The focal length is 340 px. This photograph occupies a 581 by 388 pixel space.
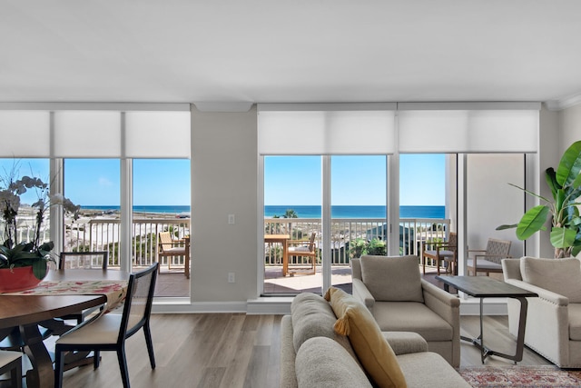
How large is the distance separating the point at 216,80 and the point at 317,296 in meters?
2.45

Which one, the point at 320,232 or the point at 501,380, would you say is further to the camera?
the point at 320,232

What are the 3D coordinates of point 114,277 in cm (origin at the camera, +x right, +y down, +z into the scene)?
(-144, 69, 283)

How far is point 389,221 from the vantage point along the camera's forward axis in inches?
171

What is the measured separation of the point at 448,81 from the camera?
3.49m

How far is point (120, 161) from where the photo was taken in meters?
4.37

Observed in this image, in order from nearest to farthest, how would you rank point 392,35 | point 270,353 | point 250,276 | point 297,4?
point 297,4
point 392,35
point 270,353
point 250,276

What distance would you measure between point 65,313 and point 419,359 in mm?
2097

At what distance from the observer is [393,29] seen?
2469mm

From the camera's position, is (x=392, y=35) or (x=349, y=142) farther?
(x=349, y=142)

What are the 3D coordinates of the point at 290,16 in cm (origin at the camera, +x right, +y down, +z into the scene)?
(0, -119, 231)

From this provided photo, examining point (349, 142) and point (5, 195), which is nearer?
point (5, 195)

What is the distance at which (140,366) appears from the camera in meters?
2.87

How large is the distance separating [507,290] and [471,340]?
766mm

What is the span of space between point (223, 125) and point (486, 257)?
149 inches

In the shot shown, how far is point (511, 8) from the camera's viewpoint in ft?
7.19

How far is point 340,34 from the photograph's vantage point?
2541mm

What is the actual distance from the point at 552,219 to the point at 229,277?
3.98 metres

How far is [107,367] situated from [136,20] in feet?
8.90

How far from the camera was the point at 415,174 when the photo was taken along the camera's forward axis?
4453mm

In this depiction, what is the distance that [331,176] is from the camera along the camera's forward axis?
444cm

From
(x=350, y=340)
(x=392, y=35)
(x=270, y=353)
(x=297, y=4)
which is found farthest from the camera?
(x=270, y=353)

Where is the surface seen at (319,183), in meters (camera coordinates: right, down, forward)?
(0.37, -0.14, 4.46)
